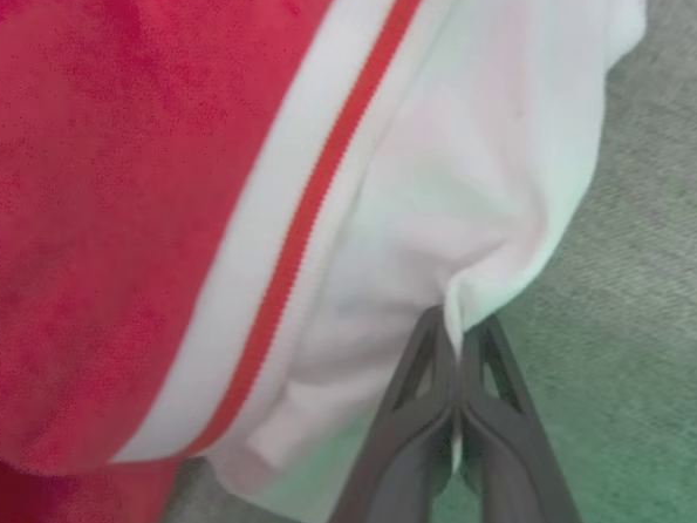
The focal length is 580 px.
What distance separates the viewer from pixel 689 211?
0.105 metres

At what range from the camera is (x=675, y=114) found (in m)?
0.108

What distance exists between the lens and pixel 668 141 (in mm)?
107

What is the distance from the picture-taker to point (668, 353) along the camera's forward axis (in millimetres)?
102

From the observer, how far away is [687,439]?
0.329ft

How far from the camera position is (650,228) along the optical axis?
0.346 ft

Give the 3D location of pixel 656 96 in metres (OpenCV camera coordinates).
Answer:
(0.063, -0.034, 0.109)

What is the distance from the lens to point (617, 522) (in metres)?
0.101

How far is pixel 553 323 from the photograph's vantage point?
10.7 centimetres

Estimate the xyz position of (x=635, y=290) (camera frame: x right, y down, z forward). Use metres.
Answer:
(0.055, 0.006, 0.105)

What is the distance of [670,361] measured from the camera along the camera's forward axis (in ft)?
0.335
